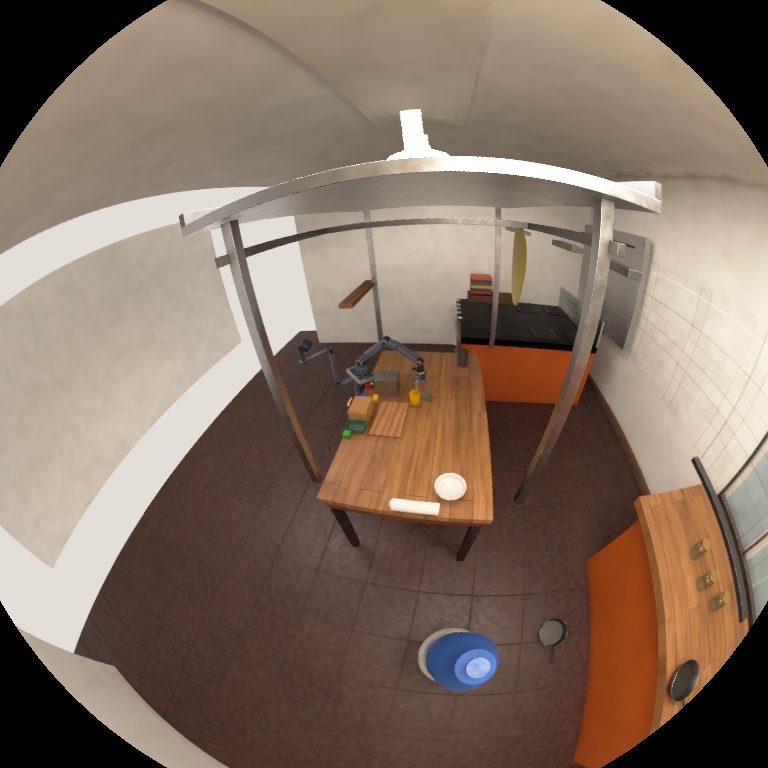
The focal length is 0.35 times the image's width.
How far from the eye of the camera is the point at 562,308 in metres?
3.428

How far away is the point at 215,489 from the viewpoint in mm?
2469

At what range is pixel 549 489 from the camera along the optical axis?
2126mm

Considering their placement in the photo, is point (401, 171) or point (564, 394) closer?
point (401, 171)

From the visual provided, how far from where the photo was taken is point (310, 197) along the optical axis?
0.689 metres

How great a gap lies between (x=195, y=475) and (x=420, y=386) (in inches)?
115.86

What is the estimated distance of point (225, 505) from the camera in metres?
2.301

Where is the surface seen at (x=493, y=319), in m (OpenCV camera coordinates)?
(1.129, -0.665, 2.528)

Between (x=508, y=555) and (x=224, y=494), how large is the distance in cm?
290.0

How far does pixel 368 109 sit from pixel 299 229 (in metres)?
3.324

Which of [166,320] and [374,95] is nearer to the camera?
[374,95]

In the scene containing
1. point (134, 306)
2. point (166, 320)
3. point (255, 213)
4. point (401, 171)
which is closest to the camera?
point (401, 171)

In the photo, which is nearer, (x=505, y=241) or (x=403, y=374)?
(x=403, y=374)

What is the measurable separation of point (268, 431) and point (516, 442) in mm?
3055

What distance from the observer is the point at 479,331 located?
9.719ft

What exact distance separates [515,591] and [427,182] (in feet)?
8.243

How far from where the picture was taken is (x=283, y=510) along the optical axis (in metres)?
2.277

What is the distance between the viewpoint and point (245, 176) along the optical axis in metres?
2.153

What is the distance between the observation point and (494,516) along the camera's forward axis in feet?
6.663

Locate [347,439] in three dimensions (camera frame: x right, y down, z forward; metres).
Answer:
(-0.252, 0.384, 1.800)

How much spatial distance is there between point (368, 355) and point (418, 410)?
1.894 ft

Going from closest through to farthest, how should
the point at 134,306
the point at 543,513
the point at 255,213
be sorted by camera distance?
1. the point at 255,213
2. the point at 543,513
3. the point at 134,306

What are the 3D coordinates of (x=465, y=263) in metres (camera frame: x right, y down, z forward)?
(1.280, -1.893, 3.749)
